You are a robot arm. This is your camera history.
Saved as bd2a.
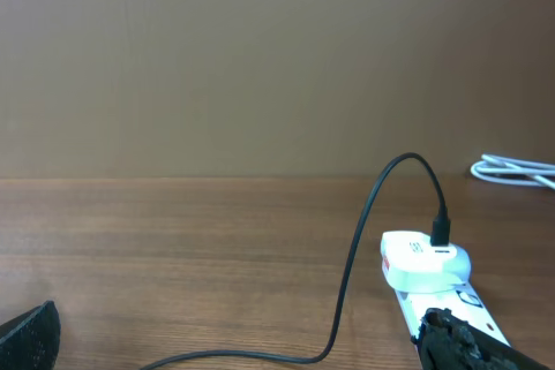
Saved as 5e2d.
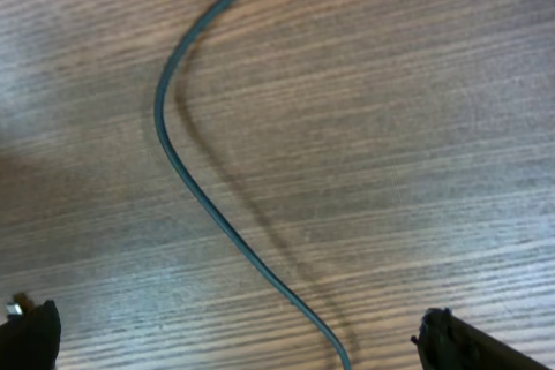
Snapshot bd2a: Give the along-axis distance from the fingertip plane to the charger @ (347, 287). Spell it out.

twenty centimetres

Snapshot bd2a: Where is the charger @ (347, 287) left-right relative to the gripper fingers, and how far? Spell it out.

ten centimetres right

